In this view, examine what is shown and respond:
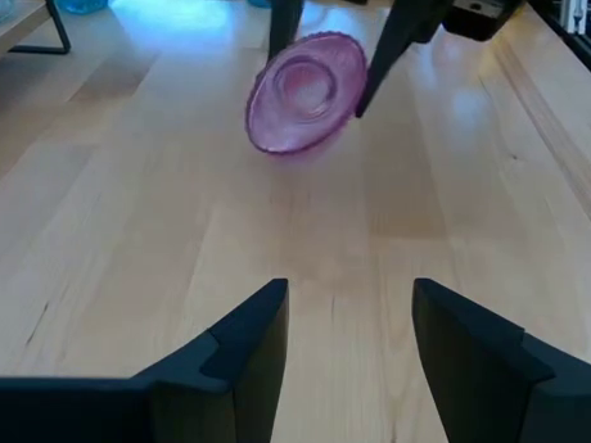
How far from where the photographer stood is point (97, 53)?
401 mm

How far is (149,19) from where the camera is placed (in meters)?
0.461

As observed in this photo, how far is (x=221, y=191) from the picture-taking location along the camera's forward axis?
26.6 centimetres

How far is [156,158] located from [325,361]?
0.184 meters

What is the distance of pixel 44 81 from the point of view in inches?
14.24

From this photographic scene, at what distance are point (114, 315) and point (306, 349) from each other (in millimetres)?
94

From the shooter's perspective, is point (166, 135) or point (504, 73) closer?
point (166, 135)

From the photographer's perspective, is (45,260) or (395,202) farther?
(395,202)

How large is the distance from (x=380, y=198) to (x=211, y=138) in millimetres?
133

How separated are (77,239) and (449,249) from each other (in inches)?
8.28

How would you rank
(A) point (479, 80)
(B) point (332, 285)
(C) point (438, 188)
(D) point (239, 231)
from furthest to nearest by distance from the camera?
(A) point (479, 80) > (C) point (438, 188) > (D) point (239, 231) > (B) point (332, 285)

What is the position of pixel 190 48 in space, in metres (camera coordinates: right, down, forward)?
(-0.103, -0.171, 0.412)

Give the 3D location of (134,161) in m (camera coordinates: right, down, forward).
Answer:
(-0.110, -0.041, 0.287)

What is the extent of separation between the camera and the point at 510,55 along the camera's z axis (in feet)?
1.369

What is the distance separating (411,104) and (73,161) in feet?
0.856

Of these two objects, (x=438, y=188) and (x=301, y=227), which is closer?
(x=301, y=227)

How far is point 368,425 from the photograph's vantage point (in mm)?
168

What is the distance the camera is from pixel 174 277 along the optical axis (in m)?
0.220

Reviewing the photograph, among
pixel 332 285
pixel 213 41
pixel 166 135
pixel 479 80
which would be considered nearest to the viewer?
pixel 332 285

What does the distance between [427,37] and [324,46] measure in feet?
0.303

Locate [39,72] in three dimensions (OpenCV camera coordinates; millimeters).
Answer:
(-227, -132, 374)

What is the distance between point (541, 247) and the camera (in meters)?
0.237

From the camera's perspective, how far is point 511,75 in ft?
1.266
